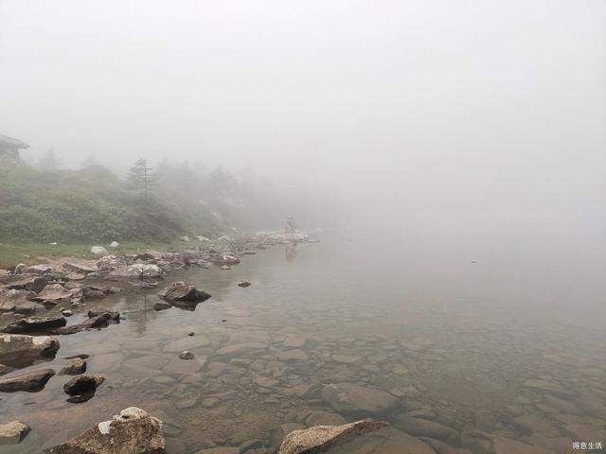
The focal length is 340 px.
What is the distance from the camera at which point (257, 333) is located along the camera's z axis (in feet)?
40.1

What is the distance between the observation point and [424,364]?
10156 mm

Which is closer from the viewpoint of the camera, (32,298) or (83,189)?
(32,298)

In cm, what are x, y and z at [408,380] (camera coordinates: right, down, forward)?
(276, 403, 901)

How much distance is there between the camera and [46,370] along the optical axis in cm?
809

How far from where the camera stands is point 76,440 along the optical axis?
17.8ft

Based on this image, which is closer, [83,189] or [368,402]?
[368,402]

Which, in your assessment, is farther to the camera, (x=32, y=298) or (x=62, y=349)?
(x=32, y=298)

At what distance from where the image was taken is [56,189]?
3519 centimetres

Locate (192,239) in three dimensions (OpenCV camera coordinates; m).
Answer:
(-12.23, 1.42, 38.16)

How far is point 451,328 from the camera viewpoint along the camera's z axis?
45.7 feet

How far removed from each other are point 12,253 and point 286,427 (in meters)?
20.9

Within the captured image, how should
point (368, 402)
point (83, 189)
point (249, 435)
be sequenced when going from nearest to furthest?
1. point (249, 435)
2. point (368, 402)
3. point (83, 189)

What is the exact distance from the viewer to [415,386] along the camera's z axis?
343 inches

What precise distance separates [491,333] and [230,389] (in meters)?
10.7

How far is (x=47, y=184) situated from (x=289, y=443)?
42.0m

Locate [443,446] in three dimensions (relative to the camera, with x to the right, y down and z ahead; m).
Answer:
(2.58, 4.05, 6.32)

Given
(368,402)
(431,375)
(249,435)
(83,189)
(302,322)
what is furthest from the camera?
(83,189)

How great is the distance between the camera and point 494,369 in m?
10.1

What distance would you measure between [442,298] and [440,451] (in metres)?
14.4

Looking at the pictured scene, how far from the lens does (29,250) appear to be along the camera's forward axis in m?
21.3

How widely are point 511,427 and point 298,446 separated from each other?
4.62 metres

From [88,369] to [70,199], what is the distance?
28794mm
